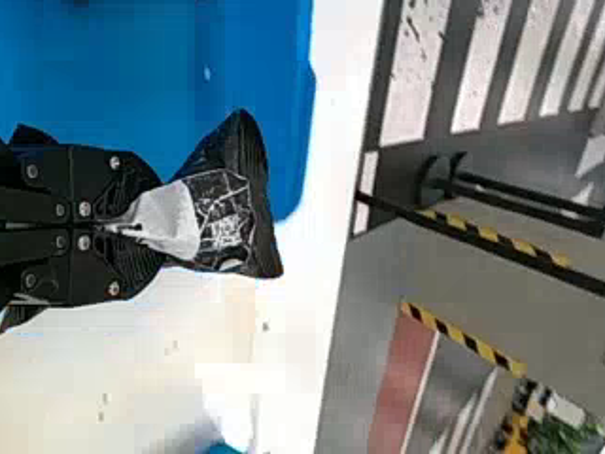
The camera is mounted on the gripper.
### Please estimate how far the surface at [418, 222] lies from the surface at [439, 367]. In m, please.
2.91 m

### Depth estimate for the surface at [201, 384], please. In m, please.
0.46 m

### Which is further into the scene, the surface at [171, 422] or the surface at [399, 237]?
the surface at [399, 237]

### How much distance separates the camera from the surface at [416, 390]? In m, please.
3.81 m

### From the camera, how far is the surface at [407, 91]? In m, please.
1.95 m

### What's the z-distance of the surface at [439, 367] from the camera? In m, please.
4.06 m

